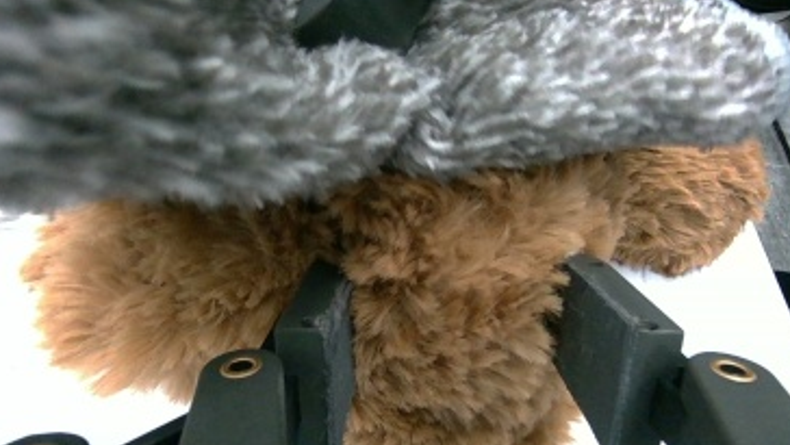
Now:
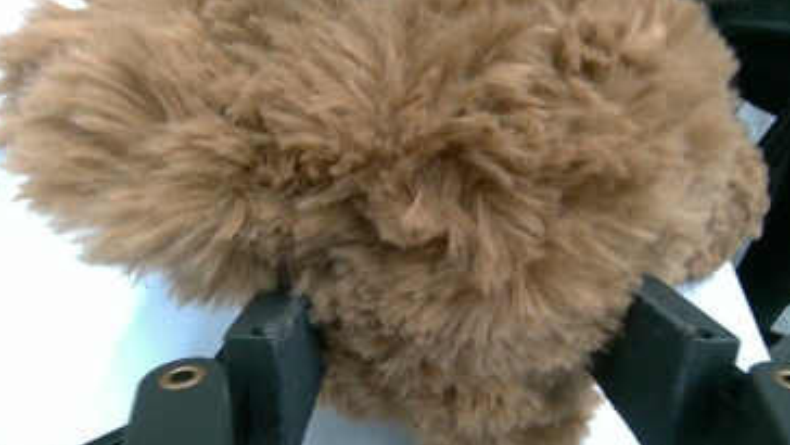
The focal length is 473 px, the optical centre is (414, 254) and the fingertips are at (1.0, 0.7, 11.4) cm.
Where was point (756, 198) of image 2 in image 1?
[754, 192]
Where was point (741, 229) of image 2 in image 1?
[741, 219]
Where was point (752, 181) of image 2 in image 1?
[747, 178]
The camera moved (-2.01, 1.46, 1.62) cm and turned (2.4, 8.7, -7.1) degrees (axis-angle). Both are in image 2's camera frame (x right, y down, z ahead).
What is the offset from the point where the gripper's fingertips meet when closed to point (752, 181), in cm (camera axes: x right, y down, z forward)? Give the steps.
In image 1: (747, 178)
Lens distortion: small
Without the rotation = (747, 178) rotated by (-2.4, -8.7, 7.1) degrees = (653, 238)
Parallax in x = 653 - 752 = -99 px
Pixels from centre = 653 - 414 = 239 px
Depth = (focal length * move right - pixels from centre * move ahead) / parallax = (473 * (-2.01) - 239 * 1.62) / (-99) = (-950.73 - 387.18) / (-99) = -1337.91 / (-99) = 13.5 cm
Right of the camera = (x - centre x) * depth / focal length = (752 - 414) * 13.5 / 473 = 9.6 cm
Down from the camera = (y - centre y) * depth / focal length = (181 - 254) * 13.5 / 473 = -2.1 cm
From the fingertips = (right, down, depth) - fingertips = (9.6, -2.1, 13.5) - (1.0, 0.7, 11.4) = (8.6, -2.8, 2.1) cm
Between the fingers? no
